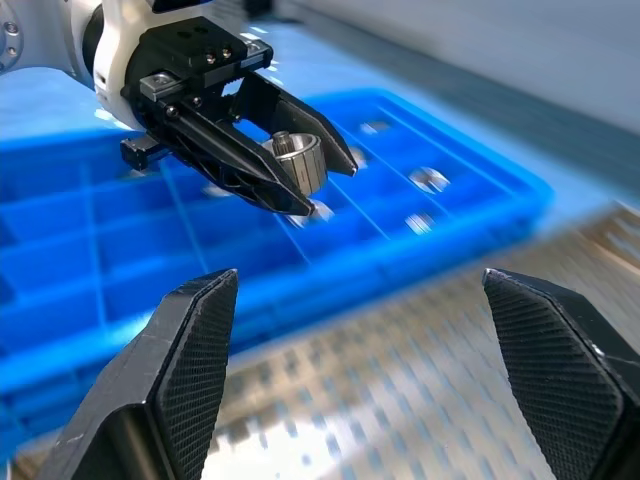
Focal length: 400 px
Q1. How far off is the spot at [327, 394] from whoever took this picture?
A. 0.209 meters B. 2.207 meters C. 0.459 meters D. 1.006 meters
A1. A

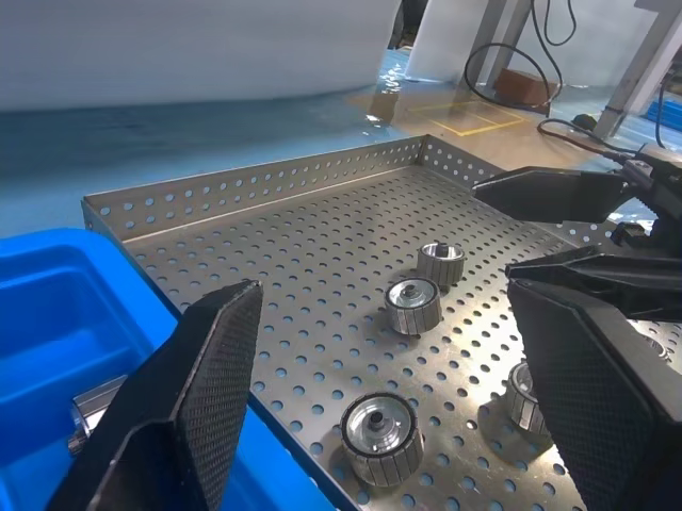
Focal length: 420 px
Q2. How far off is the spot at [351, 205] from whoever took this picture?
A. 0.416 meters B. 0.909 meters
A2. A

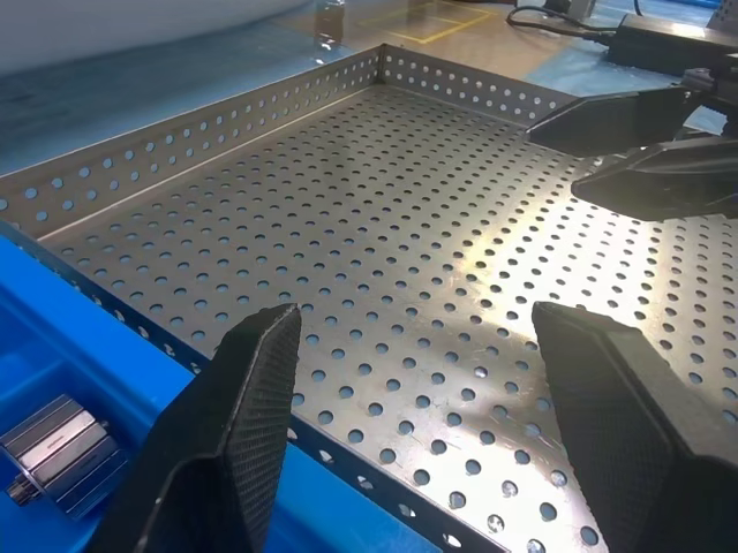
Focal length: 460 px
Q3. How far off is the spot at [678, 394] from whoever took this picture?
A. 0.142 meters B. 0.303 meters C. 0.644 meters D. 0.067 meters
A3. D

